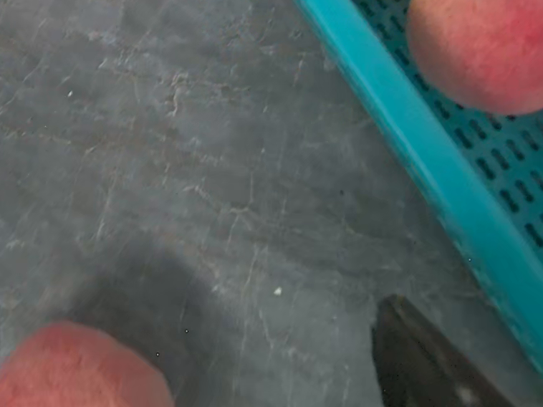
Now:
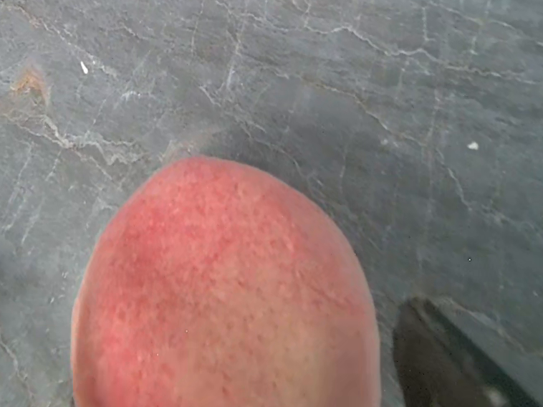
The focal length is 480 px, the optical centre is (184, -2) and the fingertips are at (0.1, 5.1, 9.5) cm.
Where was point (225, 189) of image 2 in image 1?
[71, 362]
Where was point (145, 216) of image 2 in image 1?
[6, 391]
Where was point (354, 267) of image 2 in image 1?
out of view
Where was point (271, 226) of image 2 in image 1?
[101, 394]
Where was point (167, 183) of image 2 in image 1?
[27, 357]
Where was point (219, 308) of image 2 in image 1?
out of view
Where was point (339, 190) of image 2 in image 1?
[178, 330]
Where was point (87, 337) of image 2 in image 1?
out of view
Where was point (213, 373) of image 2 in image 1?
out of view
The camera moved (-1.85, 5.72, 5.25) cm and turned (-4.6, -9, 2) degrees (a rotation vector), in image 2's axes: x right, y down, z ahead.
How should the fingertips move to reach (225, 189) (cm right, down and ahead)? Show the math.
Match in image 1: (71, 362)
Lens distortion: small, but non-square pixels can throw off triangulation
Depth ~ 12.4 cm
Right of the camera ~ 1.1 cm
Down from the camera ~ 4.6 cm
Offset = (right, down, depth) - fingertips = (1.1, 4.6, 12.4) - (0.1, 5.1, 9.5) = (1.0, -0.5, 2.9) cm
Between the fingers? no
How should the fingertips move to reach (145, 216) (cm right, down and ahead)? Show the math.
Match in image 1: (6, 391)
Lens distortion: small, but non-square pixels can throw off triangulation
Depth ~ 12.4 cm
Right of the camera ~ -1.0 cm
Down from the camera ~ 5.3 cm
Offset = (right, down, depth) - fingertips = (-1.0, 5.3, 12.4) - (0.1, 5.1, 9.5) = (-1.1, 0.2, 2.9) cm
Between the fingers? no
